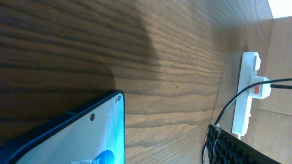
What distance separates the surface at [180, 60] from the white socket strip located at [245, 91]? [cm] Number only.
Answer:
26.7
Compute the depth of the surface at [151, 147] in camera coordinates. [cm] Number only.
Answer:
15.1
is the surface at [89, 100] nearer to camera compared to the white socket strip located at [245, 91]
True or false?
Answer:
true
is the surface at [122, 27] further away than 25 cm from cam
True or false?
Answer:
false
What depth would a depth sensor at the camera report for the surface at [18, 113]? [cm] Number only.
Answer:
7.3
Could you check if the surface at [202, 95] is closer to the camera than 10 cm? True or false?
Answer:
false
Let me check the distance from the surface at [202, 95] to the surface at [212, 60]. [cm] Number only.
Answer:
5.9
What is the direct line distance between the surface at [18, 113] and the surface at [122, 27]? [cm] Number only.
Answer:
8.1
